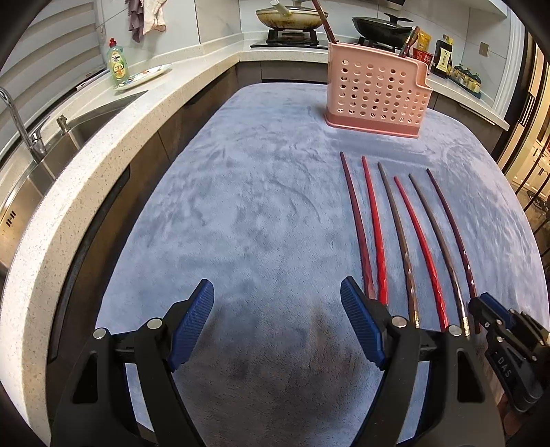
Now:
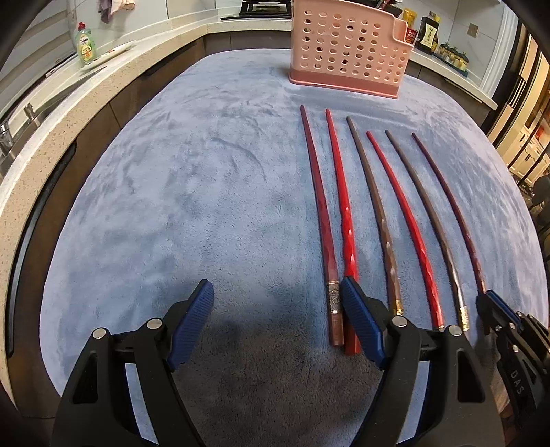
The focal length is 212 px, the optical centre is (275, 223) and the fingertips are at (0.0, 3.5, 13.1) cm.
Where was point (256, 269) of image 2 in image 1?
[318, 290]
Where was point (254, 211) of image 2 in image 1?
[313, 246]
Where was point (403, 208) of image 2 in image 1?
[421, 243]
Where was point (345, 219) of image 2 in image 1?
[379, 252]
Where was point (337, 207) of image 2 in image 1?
[373, 243]
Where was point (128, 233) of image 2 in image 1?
[205, 260]
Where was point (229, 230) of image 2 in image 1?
[296, 261]
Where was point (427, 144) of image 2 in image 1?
[442, 184]
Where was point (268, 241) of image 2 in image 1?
[325, 269]
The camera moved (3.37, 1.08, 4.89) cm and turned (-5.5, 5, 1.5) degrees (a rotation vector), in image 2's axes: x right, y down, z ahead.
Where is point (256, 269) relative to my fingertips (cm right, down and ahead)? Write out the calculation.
Match in image 1: (318, 290)
Lens distortion: small
With the camera's turn undone = (318, 290) rotated by (5.5, -5, -1.5) degrees = (300, 267)
Parallax in x = 300 - 256 = 44 px
Pixels from centre = 300 - 275 = 25 px
Depth = (focal length * move right - pixels from centre * move ahead) / parallax = (212 * 3.37 - 25 * 4.89) / 44 = (714.44 - 122.25) / 44 = 592.19 / 44 = 13.5 cm
Right of the camera = (x - centre x) * depth / focal length = (256 - 275) * 13.5 / 212 = -1.2 cm
Down from the camera = (y - centre y) * depth / focal length = (269 - 223) * 13.5 / 212 = 2.9 cm
Offset = (right, down, depth) - fingertips = (-1.2, 2.9, 13.5) - (0.0, 3.5, 13.1) = (-1.2, -0.6, 0.4) cm
Would closing now pinch that exact spot? maybe
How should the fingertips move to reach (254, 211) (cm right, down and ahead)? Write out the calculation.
Match in image 1: (313, 246)
Lens distortion: small
With the camera's turn undone = (313, 246) rotated by (5.5, -5, -1.5) degrees = (294, 225)
Parallax in x = 294 - 254 = 40 px
Pixels from centre = 294 - 275 = 19 px
Depth = (focal length * move right - pixels from centre * move ahead) / parallax = (212 * 3.37 - 19 * 4.89) / 40 = (714.44 - 92.91) / 40 = 621.53 / 40 = 15.5 cm
Right of the camera = (x - centre x) * depth / focal length = (254 - 275) * 15.5 / 212 = -1.5 cm
Down from the camera = (y - centre y) * depth / focal length = (211 - 223) * 15.5 / 212 = -0.9 cm
Offset = (right, down, depth) - fingertips = (-1.5, -0.9, 15.5) - (0.0, 3.5, 13.1) = (-1.5, -4.4, 2.4) cm
Would closing now pinch that exact spot? no
